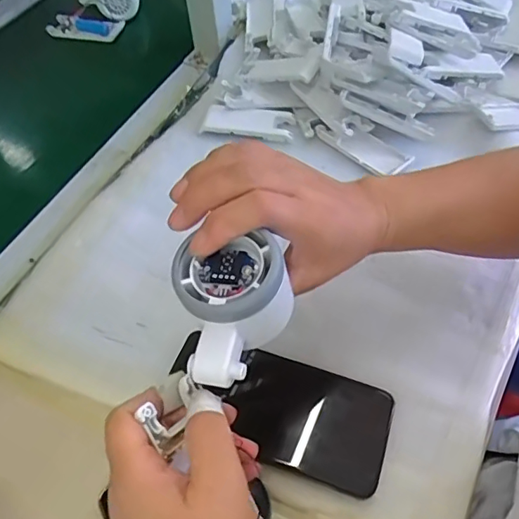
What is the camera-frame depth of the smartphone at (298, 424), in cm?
38.1
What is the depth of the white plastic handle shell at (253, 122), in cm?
57.0
